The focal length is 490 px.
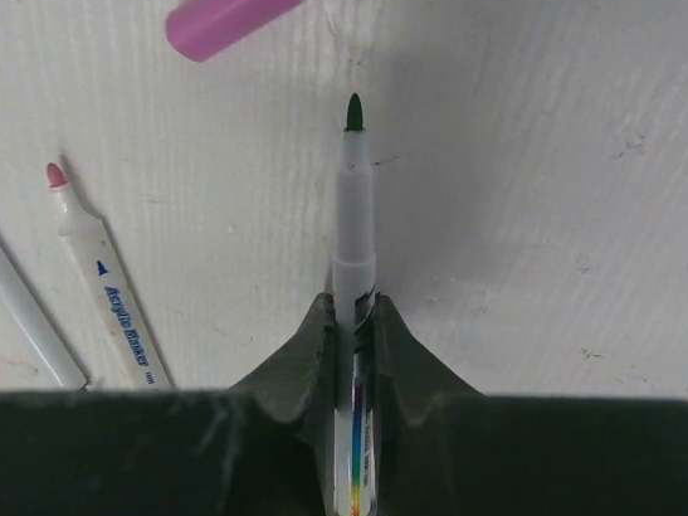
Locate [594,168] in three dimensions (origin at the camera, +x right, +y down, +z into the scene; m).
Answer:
(0.063, -0.023, 0.120)

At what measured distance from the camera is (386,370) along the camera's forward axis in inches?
3.47

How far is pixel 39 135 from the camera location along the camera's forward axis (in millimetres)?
141

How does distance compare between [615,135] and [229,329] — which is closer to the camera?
[615,135]

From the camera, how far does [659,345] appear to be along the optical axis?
14.3cm

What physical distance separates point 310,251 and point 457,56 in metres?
0.067

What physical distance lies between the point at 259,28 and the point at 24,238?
0.107 metres

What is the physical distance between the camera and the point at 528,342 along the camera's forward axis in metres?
0.150

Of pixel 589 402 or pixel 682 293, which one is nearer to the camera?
pixel 589 402

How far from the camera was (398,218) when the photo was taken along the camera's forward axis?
0.447ft

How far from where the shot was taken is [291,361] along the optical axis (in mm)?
93

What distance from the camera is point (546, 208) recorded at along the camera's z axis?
12.8 centimetres

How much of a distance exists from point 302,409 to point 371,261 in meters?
0.059

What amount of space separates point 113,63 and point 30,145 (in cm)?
3.9

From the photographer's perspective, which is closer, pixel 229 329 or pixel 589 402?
pixel 589 402

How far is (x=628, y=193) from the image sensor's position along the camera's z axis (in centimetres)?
12.2

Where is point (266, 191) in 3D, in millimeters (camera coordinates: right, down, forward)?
(-22, -19, 139)
